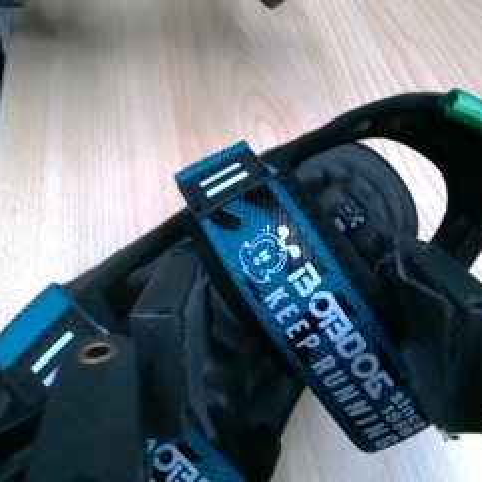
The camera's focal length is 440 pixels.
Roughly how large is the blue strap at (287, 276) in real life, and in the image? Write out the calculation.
Actual span ≈ 7.8 cm
Edges: (213, 156), (391, 443)
Apparent span = √((391 − 213)² + (443 − 156)²) = 338 px
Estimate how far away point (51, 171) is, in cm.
19.3
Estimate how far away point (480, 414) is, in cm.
7.1
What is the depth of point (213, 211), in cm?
8.9
